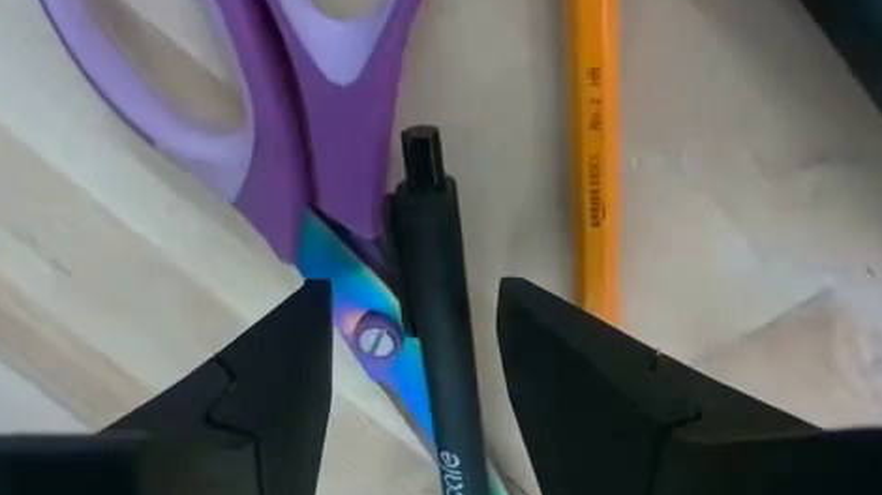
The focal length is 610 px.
How far do the fingertips need to slide left or right to match up with the orange pencil seen at x=590, y=96? Answer: 0.023 m right
What's the planar correction from the current tool axis to the black pen seen at x=432, y=340? Answer: 0.001 m right, 0.007 m down
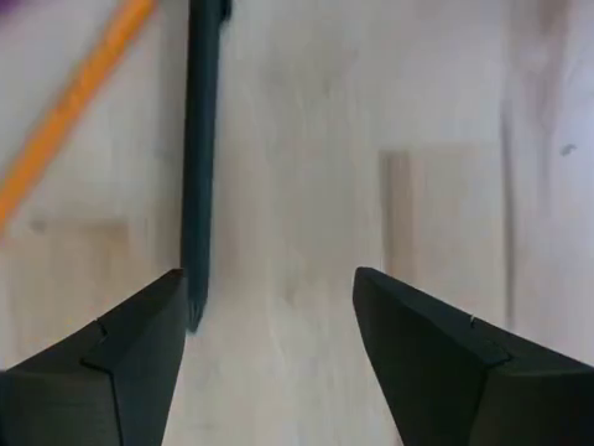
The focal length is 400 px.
How far do the fingertips need to slide left or right to match up with the pen seen at x=202, y=148? Answer: 0.023 m left
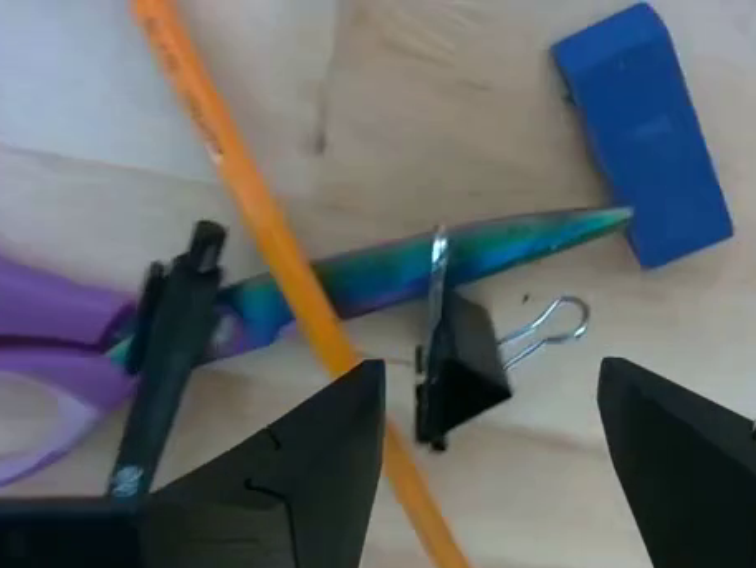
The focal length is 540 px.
How far do the fingertips need to slide left or right to match up with the blue block seen at x=644, y=134? Answer: 0.027 m right
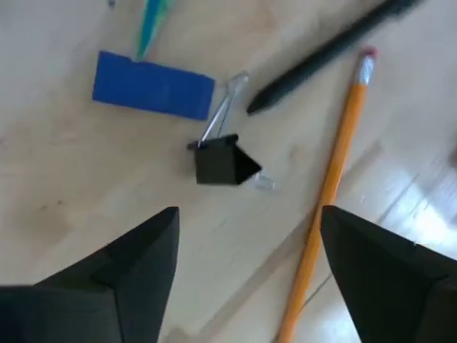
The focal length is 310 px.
How far do the fingertips need to slide left or right to match up with the black binder clip seen at x=222, y=157? Answer: 0.013 m left
